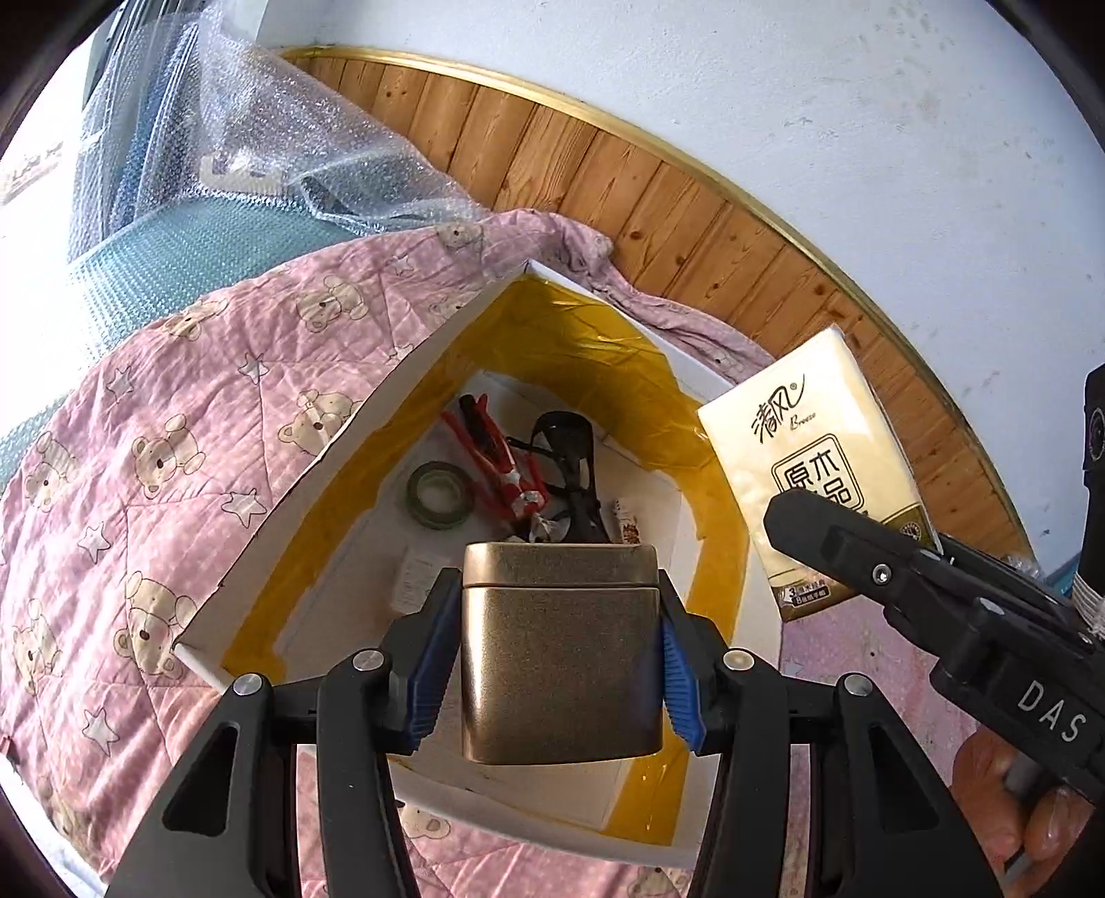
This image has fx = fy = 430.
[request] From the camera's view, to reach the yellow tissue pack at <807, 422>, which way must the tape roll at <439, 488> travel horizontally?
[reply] Right.
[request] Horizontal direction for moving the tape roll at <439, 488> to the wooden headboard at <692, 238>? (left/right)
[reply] Right.
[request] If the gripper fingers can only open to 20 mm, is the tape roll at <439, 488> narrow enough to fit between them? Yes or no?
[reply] No.
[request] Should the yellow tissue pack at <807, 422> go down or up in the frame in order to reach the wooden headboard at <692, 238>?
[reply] Up.
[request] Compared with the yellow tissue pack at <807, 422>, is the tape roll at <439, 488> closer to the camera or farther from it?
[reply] Farther.
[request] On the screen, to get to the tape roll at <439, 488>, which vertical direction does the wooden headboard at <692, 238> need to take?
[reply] Down.
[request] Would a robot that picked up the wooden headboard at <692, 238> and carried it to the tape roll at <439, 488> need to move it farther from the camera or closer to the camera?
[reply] Closer.
